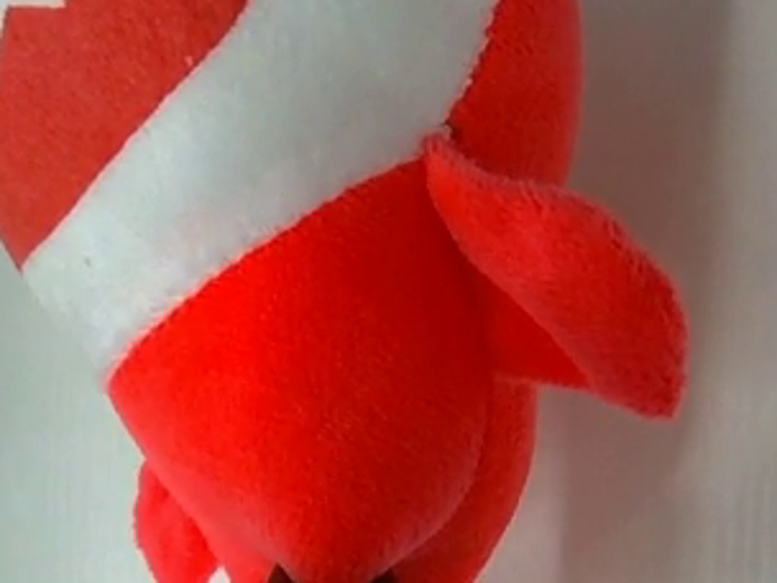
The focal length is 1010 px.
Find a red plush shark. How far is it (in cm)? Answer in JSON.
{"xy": [256, 62], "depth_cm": 12.3}
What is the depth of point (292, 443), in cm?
12.3
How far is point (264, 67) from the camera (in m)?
0.12
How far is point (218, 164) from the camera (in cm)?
12.4
